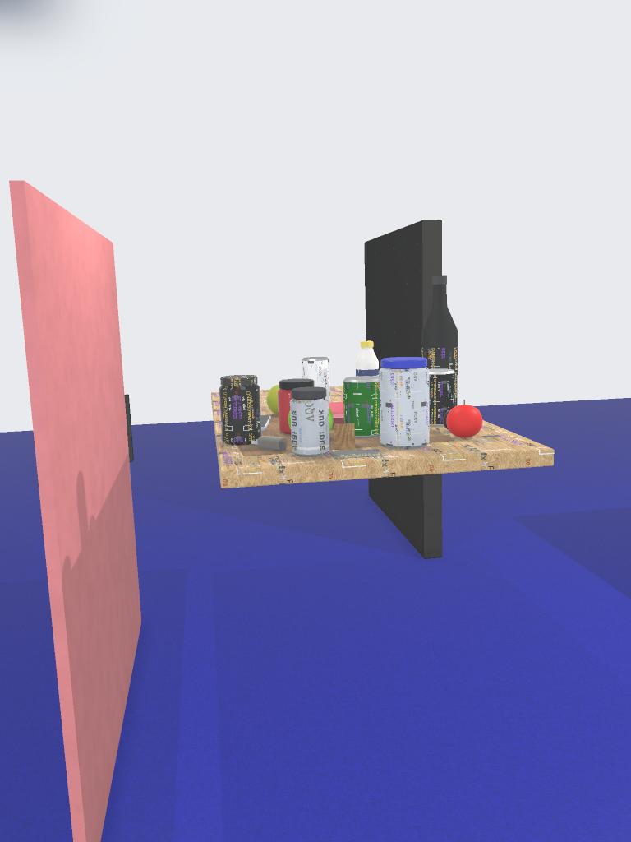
(1) Which one is farther, camera-wise: the jar at column 310, row 422 or the spot at column 315, row 493?
Solution: the spot at column 315, row 493
(2) Which would the camera see as farther away: the spot at column 194, row 466 or the spot at column 259, row 398?
Solution: the spot at column 194, row 466
(3) ok so the block at column 344, row 436 and the spot at column 112, row 596, which one is further away from the camera in this shot
Solution: the spot at column 112, row 596
(4) Need depth of the spot at column 398, row 436 from the camera. A rough figure will do.
Solution: roughly 1.2 metres
(5) Please verify whether the lens is less than 0.8 metres from the spot at column 83, row 483. Answer yes or no.
Solution: no
(6) how far away is the jar at column 310, row 422 from the block at column 344, row 436
A rough figure will do.
Solution: roughly 0.1 metres
(7) How far from the spot at column 194, row 466 is the spot at column 315, row 493? A rough figure will do.
Solution: roughly 1.0 metres
